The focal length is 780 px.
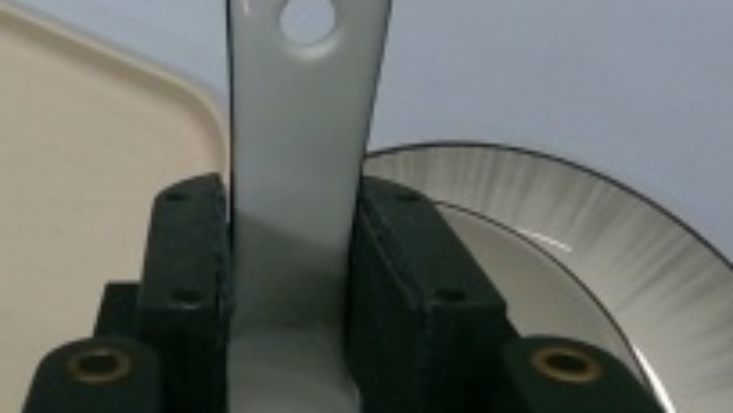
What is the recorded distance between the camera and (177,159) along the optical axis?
262mm

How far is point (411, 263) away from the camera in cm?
8.3

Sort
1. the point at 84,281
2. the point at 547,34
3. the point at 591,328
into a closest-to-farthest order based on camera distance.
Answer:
1. the point at 591,328
2. the point at 84,281
3. the point at 547,34

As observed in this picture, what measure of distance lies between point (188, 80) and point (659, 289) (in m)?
0.161

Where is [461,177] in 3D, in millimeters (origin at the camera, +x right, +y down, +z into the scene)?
(27, -9, 241)

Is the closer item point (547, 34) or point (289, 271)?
point (289, 271)

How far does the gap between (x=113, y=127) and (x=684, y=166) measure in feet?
0.638

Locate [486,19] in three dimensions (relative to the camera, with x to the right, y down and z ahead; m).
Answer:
(0.043, -0.069, 0.300)

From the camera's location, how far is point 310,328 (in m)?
0.100

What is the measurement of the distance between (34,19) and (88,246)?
0.090 m

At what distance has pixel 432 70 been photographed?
0.949 ft

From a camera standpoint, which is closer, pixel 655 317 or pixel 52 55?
pixel 655 317

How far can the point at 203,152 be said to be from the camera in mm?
264

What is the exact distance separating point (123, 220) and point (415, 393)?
0.194 m

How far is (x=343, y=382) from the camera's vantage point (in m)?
0.101

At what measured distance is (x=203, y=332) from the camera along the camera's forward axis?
0.233 ft

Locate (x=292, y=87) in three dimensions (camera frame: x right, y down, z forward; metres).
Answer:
(-0.008, -0.012, 0.081)

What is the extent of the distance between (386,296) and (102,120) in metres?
0.208

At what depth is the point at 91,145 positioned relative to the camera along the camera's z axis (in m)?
0.261

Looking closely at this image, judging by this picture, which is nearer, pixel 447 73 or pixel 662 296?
pixel 662 296

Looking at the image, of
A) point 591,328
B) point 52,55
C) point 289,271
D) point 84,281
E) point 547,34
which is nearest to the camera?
point 289,271

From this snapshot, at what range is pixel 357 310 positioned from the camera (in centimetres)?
9.4

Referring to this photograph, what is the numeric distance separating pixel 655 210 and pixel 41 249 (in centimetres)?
19.0
